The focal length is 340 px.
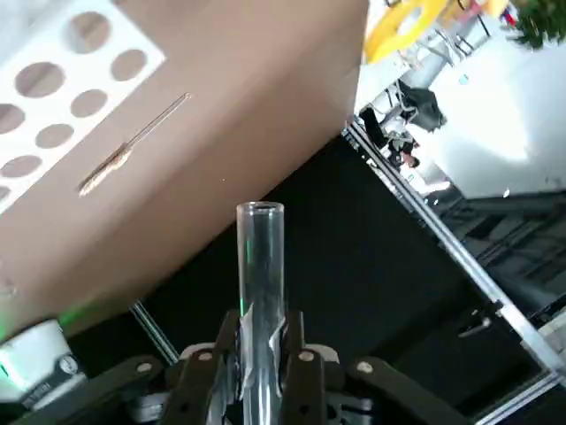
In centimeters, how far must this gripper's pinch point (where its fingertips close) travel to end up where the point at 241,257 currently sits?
4.2

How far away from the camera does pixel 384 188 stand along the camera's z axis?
4.337 feet

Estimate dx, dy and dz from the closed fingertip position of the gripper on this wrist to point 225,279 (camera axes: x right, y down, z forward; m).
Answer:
(-0.235, 0.202, 1.246)

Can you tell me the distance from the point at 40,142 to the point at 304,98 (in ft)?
2.038

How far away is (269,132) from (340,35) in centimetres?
25.8

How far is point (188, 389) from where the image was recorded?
0.288 ft

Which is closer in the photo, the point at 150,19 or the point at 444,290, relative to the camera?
the point at 150,19

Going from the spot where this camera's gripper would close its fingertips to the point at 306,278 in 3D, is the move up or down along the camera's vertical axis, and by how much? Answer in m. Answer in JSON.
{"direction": "down", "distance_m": 0.191}

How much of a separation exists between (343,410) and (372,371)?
1.4 centimetres

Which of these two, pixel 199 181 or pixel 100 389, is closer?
pixel 100 389

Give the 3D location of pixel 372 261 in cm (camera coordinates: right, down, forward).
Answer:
(34.0, 17.1, 132.4)

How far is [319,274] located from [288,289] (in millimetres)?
137

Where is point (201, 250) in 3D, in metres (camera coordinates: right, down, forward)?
(-0.342, 0.134, 1.408)

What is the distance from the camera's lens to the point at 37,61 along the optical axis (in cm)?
15.8

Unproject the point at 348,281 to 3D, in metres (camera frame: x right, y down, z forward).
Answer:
(0.250, 0.248, 1.336)

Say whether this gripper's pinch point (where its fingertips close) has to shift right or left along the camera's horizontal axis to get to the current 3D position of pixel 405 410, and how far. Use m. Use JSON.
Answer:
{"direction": "right", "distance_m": 0.038}

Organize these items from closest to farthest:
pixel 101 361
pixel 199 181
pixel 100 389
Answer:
pixel 100 389
pixel 199 181
pixel 101 361

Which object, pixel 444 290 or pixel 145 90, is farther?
pixel 444 290

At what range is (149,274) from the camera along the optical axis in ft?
3.759

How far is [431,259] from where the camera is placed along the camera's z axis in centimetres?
129.0

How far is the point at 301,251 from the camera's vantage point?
136.4 centimetres

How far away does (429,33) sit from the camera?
0.855 m

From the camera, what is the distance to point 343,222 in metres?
1.343

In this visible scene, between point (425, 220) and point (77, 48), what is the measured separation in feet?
4.095

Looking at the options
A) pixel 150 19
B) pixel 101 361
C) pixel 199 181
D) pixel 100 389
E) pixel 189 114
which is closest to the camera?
pixel 100 389

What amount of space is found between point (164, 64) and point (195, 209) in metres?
0.556

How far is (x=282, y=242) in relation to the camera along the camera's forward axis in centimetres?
13.5
